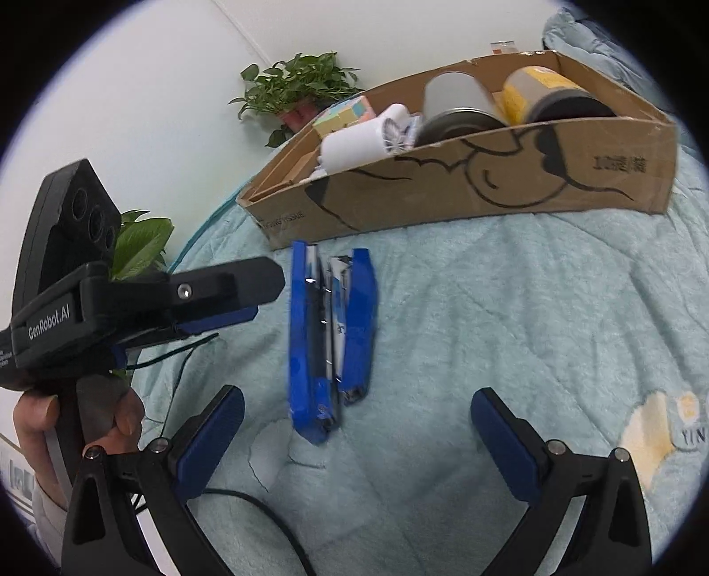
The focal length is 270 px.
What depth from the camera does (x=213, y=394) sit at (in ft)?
0.709

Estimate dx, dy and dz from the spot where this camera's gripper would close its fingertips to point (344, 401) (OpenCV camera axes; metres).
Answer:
(-0.009, 0.020, 0.022)

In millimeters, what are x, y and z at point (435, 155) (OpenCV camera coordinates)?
(53, -101, 157)

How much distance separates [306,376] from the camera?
0.130m

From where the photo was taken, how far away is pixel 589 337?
3.96 inches

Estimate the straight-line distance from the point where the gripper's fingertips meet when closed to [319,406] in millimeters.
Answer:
25

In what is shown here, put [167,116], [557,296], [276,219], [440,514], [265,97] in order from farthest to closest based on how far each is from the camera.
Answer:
1. [265,97]
2. [167,116]
3. [276,219]
4. [557,296]
5. [440,514]

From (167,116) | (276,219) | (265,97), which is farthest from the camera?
(265,97)

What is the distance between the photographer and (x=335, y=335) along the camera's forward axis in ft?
0.501

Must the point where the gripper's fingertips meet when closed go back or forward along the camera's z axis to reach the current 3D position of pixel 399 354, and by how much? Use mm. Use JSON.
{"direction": "forward", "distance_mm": 27}

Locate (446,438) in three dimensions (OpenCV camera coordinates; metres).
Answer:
(0.042, 0.063, 0.113)

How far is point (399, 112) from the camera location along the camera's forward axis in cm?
25.7

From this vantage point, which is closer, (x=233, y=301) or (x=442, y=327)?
(x=233, y=301)

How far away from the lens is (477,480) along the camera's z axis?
0.093 metres

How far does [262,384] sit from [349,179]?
17.6 cm

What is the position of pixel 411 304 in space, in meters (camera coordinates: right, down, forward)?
(0.035, -0.001, 0.175)

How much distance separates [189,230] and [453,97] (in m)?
0.814

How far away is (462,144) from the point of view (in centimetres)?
14.3

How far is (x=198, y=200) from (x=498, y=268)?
875 millimetres

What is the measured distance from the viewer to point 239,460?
160 mm

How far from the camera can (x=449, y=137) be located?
0.149 meters

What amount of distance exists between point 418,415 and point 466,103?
20.4 centimetres

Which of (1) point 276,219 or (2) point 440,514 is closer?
(2) point 440,514

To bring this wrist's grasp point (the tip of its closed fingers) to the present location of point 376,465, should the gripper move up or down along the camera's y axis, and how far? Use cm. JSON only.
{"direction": "down", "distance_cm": 4.5}

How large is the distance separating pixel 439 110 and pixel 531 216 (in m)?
0.102

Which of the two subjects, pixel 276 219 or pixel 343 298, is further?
pixel 276 219

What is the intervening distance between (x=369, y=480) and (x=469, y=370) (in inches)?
3.02
